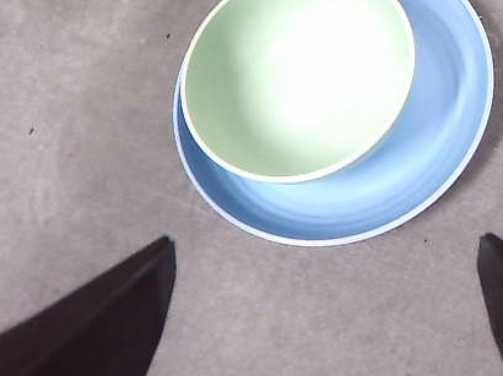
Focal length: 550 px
When adding a border on one side to centre the blue plate at (371, 196), which side gets the border, left or right?
right
Would taping a card over the left half of the image leave the blue plate at (371, 196) mostly uncovered?
yes
